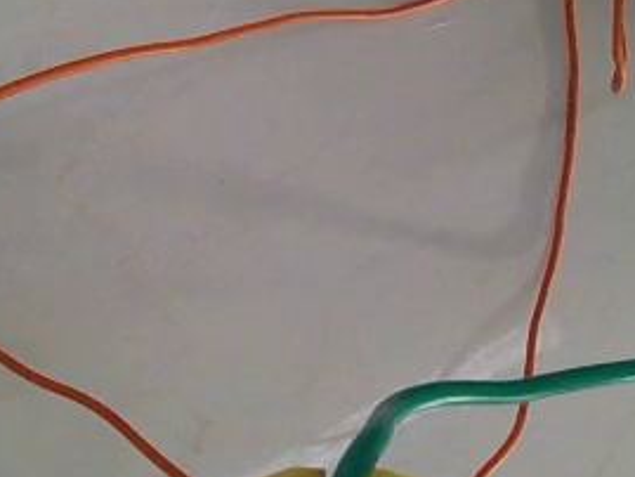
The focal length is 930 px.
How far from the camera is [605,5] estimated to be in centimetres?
21.4

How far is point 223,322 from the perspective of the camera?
18.3 cm

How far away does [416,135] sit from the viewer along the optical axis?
197 millimetres

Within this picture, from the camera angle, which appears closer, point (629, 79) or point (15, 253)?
point (15, 253)

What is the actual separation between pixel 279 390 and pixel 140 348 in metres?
0.03

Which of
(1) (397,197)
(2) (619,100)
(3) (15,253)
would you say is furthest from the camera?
(2) (619,100)

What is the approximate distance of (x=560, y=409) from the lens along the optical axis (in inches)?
8.37

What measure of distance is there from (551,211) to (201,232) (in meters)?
0.08

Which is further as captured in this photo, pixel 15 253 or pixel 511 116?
pixel 511 116

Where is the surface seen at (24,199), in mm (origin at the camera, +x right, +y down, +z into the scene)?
(-53, -7, 169)

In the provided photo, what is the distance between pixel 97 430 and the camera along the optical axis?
6.90 inches

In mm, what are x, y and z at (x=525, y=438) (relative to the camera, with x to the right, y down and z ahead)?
(46, 44, 209)

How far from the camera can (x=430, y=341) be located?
0.656 feet

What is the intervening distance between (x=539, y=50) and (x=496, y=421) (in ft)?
0.27

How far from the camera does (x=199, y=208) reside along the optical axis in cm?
18.1

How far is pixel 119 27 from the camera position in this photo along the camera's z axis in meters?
0.17

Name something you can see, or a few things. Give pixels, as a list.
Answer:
- thin orange wire (36, 81)
